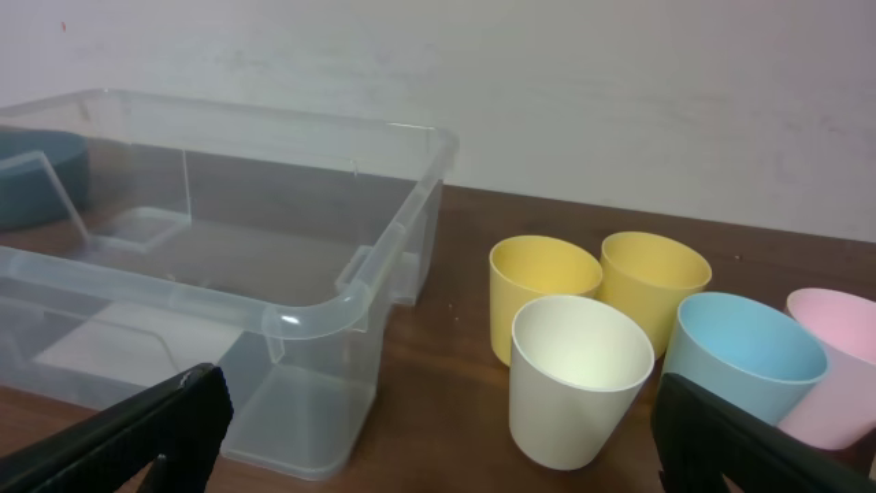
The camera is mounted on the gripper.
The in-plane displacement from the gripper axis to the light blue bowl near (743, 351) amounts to 194 mm to the right and 105 mm down.
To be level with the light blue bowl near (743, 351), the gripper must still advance 154 mm.
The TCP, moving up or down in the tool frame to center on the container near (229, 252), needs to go 115 mm down.
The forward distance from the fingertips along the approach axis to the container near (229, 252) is 317 mm.
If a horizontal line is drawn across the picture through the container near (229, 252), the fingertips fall below it.
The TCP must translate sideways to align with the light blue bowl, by 194 mm to the right.
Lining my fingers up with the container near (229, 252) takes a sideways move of 202 mm to the left.
